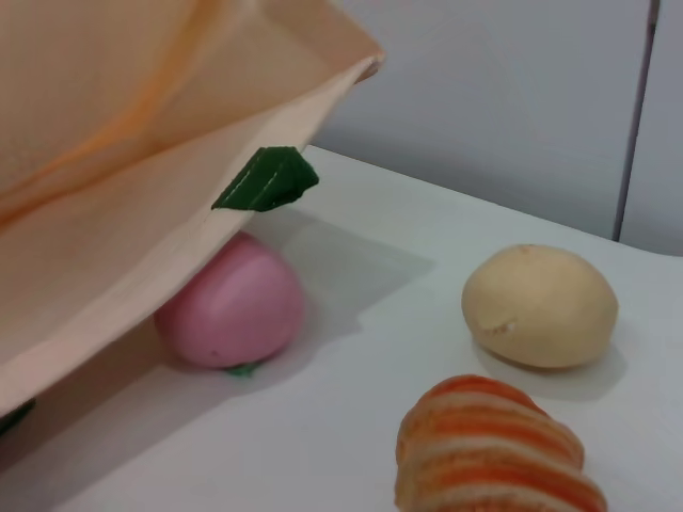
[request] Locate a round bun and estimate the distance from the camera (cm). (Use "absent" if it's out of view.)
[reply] (539, 304), 26.2 cm
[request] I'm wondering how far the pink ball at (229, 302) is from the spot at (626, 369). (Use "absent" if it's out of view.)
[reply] Estimated: 17.8 cm.
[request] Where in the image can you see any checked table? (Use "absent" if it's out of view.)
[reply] absent
